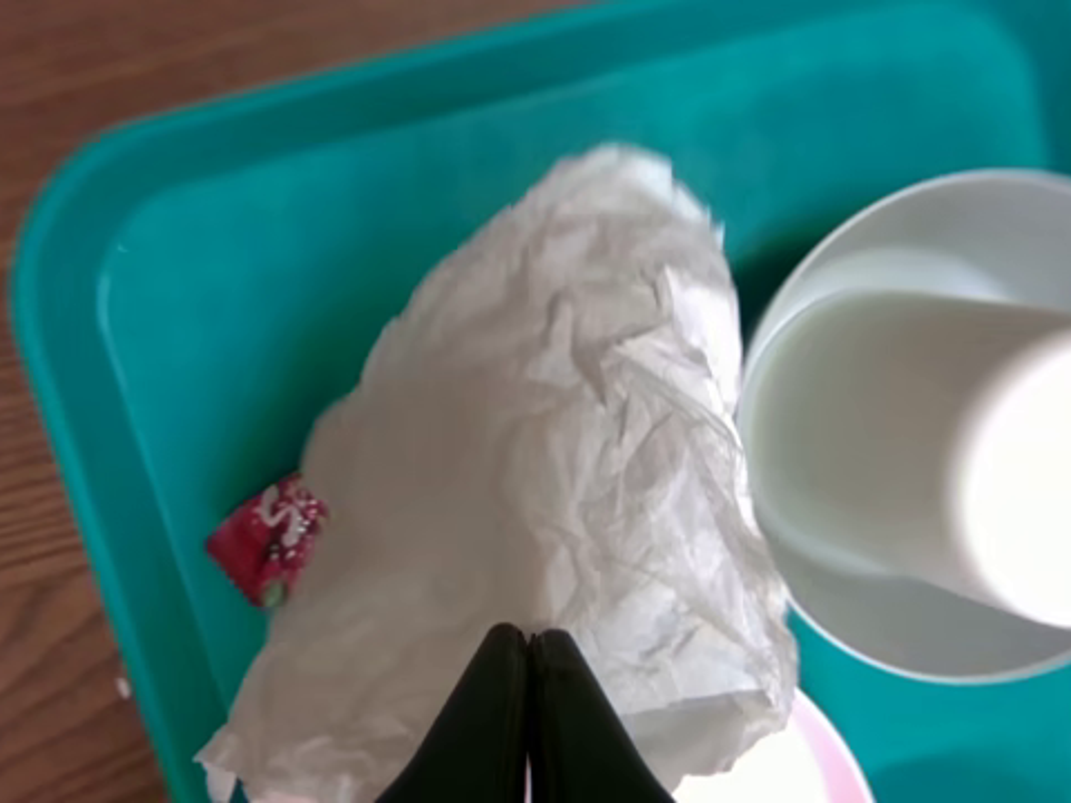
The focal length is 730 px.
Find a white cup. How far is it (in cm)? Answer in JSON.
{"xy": [991, 444], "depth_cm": 12.6}
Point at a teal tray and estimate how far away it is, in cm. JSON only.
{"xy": [239, 233], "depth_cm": 20.3}
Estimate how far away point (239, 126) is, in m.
0.192
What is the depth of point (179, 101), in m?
0.201
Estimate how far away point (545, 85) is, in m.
0.203
